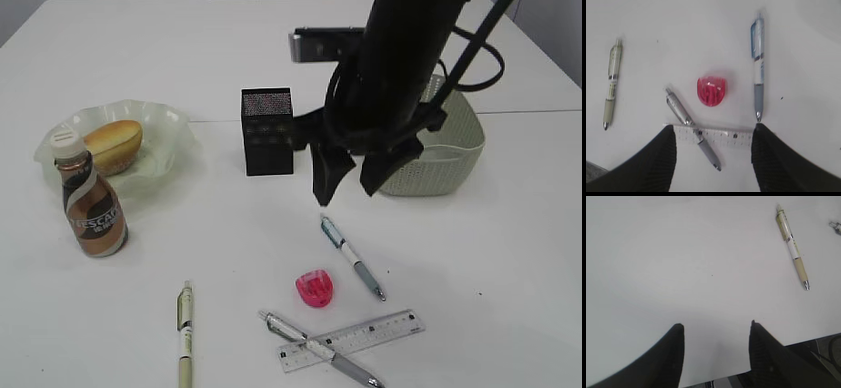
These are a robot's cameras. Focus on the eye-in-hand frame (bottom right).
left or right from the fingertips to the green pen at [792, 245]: Right.
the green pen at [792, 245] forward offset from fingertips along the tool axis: 8.7 inches.
